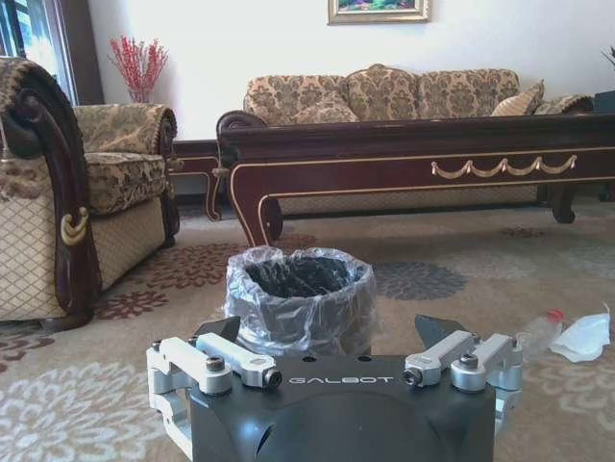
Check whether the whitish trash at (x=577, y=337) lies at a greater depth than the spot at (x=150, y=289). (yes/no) No.
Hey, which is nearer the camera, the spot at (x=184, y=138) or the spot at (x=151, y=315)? The spot at (x=151, y=315), by the look of it.
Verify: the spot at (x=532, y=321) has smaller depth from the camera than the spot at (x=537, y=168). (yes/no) Yes.
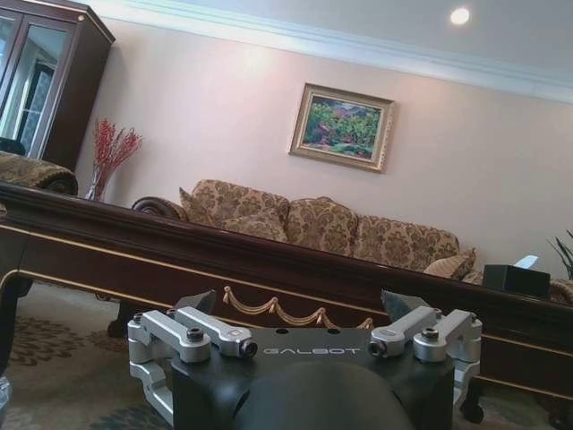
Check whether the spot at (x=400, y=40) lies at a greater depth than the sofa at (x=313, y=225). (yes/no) Yes.
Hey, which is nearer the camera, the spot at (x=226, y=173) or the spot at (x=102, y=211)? The spot at (x=102, y=211), by the look of it.
